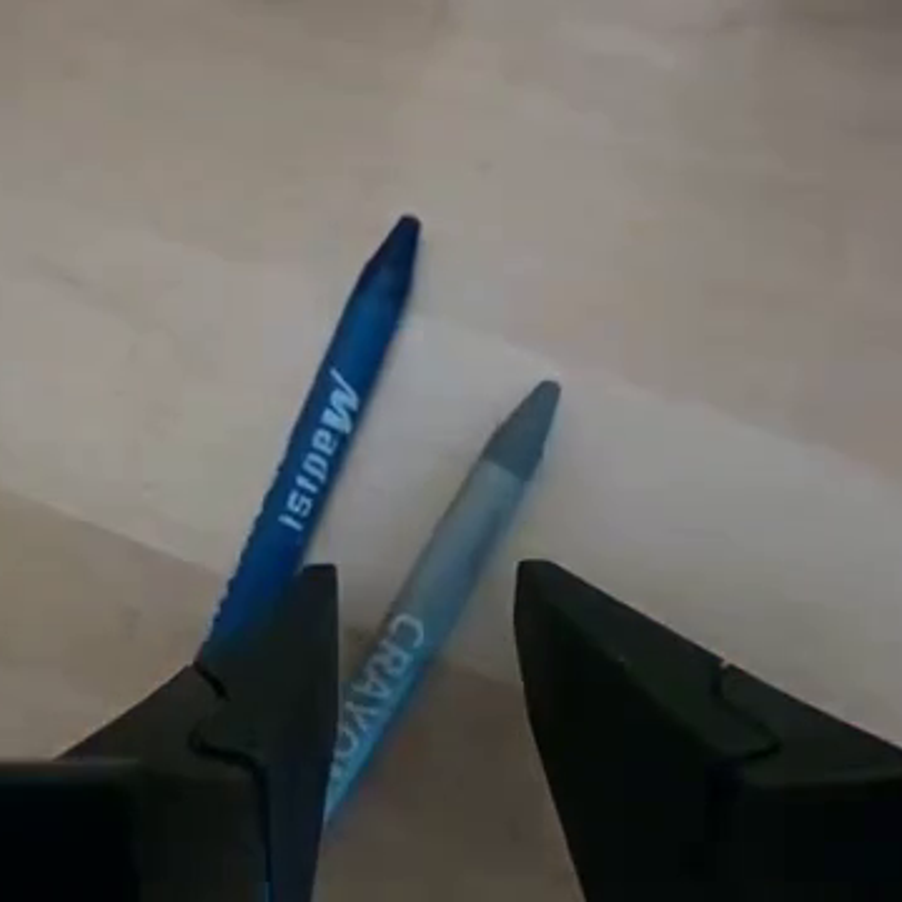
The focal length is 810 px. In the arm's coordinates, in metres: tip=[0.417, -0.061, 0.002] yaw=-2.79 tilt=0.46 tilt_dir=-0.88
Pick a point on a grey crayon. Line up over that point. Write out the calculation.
Grey crayon: at (449, 557)
Going straight down, the gripper lands at: (429, 586)
Offset right in the image ≈ 0.003 m
Offset up in the image ≈ 0.004 m
Image right, in the arm's axes = (cos(yaw), sin(yaw)) = (cos(-2.79), sin(-2.79)) = (-0.939, -0.344)
Image up, in the arm's axes = (-sin(yaw), cos(yaw)) = (0.344, -0.939)
Move = offset right × image right + offset up × image up = 0.003 × (-0.939, -0.344) + 0.004 × (0.344, -0.939) = (-0.001, -0.005) m
Goal = tip + move = (0.417, -0.061) + (-0.001, -0.005) = (0.416, -0.066) m
Length of the move = √((-0.001)² + (-0.005)²) = 0.005 m
Lined up before moving (within 0.02 m)? 0.005 < 0.02, so yes
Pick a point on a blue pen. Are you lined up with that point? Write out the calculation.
Blue pen: at (309, 477)
Going straight down, the gripper lands at: (429, 586)
Offset right in the image ≈ -0.018 m
Offset up in the image ≈ 0.016 m
Image right, in the arm's axes = (cos(yaw), sin(yaw)) = (cos(-2.79), sin(-2.79)) = (-0.939, -0.344)
Image up, in the arm's axes = (-sin(yaw), cos(yaw)) = (0.344, -0.939)
Move = offset right × image right + offset up × image up = -0.018 × (-0.939, -0.344) + 0.016 × (0.344, -0.939) = (0.022, -0.009) m
Goal = tip + move = (0.417, -0.061) + (0.022, -0.009) = (0.439, -0.070) m
Length of the move = √(0.022² + (-0.009)²) = 0.024 m
Lined up (within 0.02 m)? 0.024 ≥ 0.02, so no
